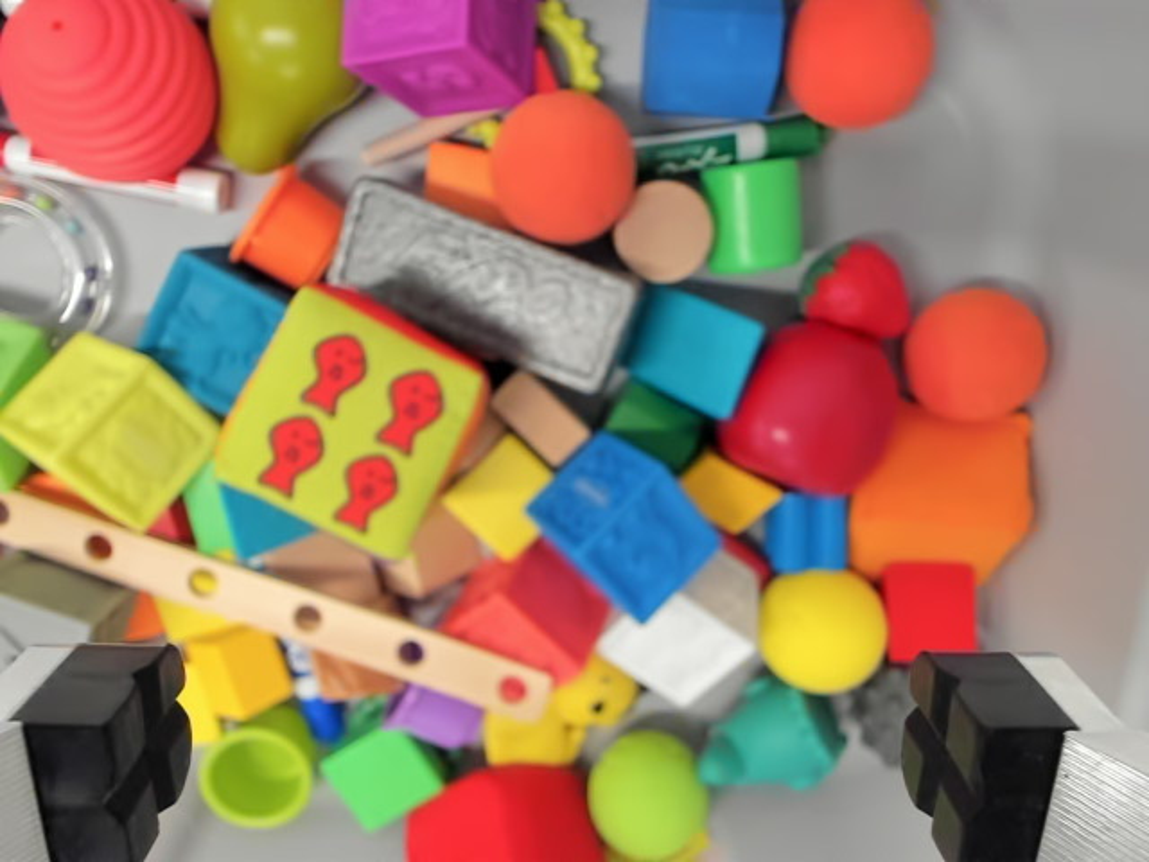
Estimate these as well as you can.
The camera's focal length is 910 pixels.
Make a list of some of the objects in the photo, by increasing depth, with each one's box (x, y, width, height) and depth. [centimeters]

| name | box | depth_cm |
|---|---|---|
| purple cube | [343, 0, 194, 117] | 34.1 |
| orange ball | [492, 90, 144, 154] | 35.2 |
| orange ball | [786, 0, 149, 129] | 36.3 |
| blue toy block | [643, 0, 143, 119] | 36.7 |
| blue toy block | [528, 433, 192, 188] | 37.5 |
| silver metallic block | [329, 180, 308, 213] | 37.9 |
| red toy apple | [718, 321, 180, 175] | 38.8 |
| blue toy block | [138, 248, 149, 167] | 38.8 |
| lime green cup | [700, 158, 103, 117] | 39.2 |
| blue toy block | [627, 286, 140, 132] | 40.1 |
| orange ball | [905, 287, 143, 135] | 40.4 |
| blue toy block | [219, 485, 95, 75] | 40.4 |
| green marker | [634, 115, 194, 63] | 40.5 |
| red toy apple | [801, 241, 109, 98] | 40.5 |
| wooden strip with holes | [0, 492, 551, 228] | 42.0 |
| yellow ball | [759, 571, 130, 124] | 43.0 |
| blue toy block | [765, 492, 82, 83] | 43.5 |
| purple cube | [384, 684, 99, 65] | 43.6 |
| blue toy block | [698, 677, 148, 113] | 45.0 |
| lime green cup | [199, 706, 117, 124] | 48.7 |

